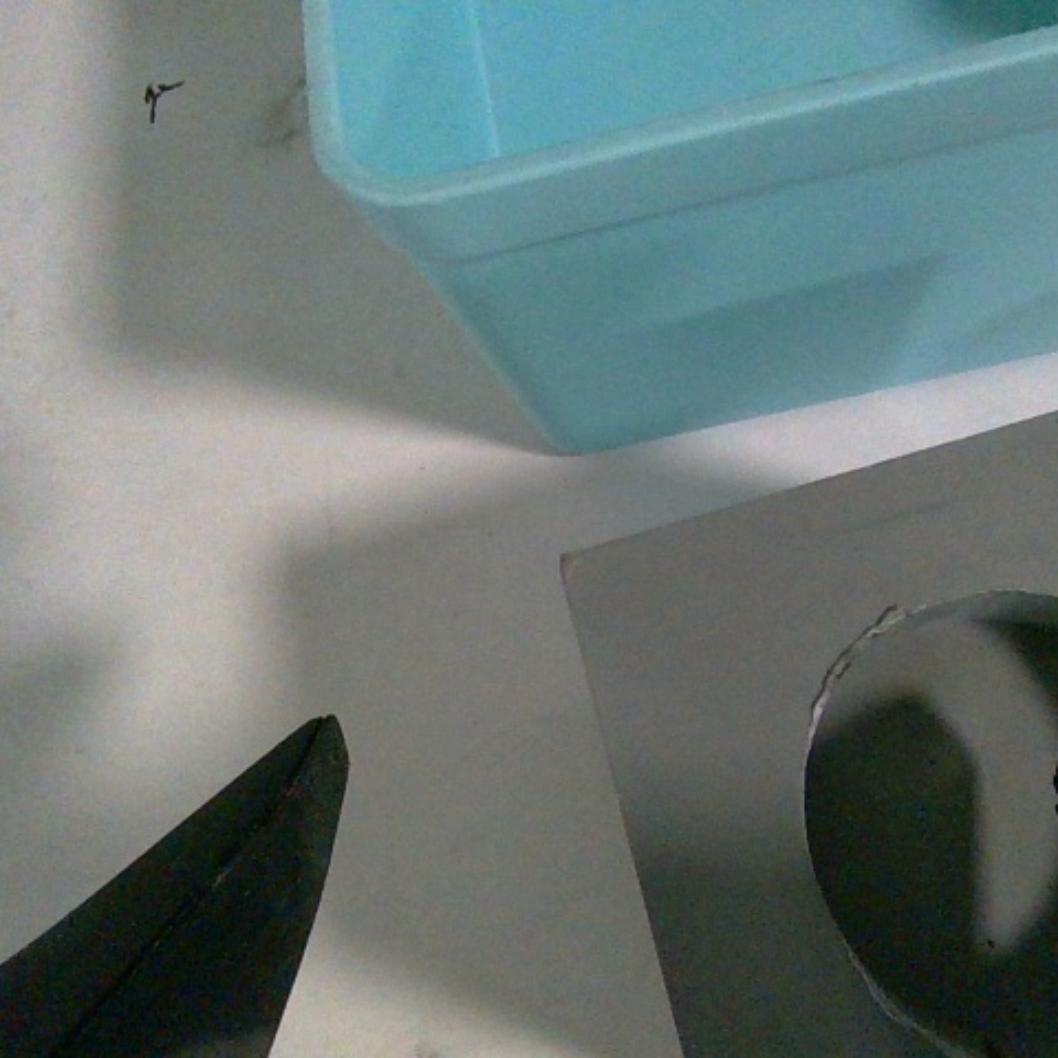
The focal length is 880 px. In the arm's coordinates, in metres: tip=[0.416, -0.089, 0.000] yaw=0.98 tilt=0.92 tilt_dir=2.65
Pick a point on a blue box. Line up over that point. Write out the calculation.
Blue box: pixel (695, 214)
Where the gripper would land: (681, 727)
Offset right in the image ≈ 0.003 m
Offset up in the image ≈ 0.065 m
Image right, in the arm's axes = (cos(yaw), sin(yaw)) = (cos(0.98), sin(0.98)) = (0.557, 0.830)
Image up, in the arm's axes = (-sin(yaw), cos(yaw)) = (-0.830, 0.557)
Move = offset right · image right + offset up · image up = 0.003 · (0.557, 0.830) + 0.065 · (-0.830, 0.557) = (-0.052, 0.039) m
Goal = tip + move = (0.416, -0.089) + (-0.052, 0.039) = (0.364, -0.050) m
Distance to move = √((-0.052)² + 0.039²) = 0.065 m
Lined up before the move (within 0.02 m)? 0.065 ≥ 0.02, so no
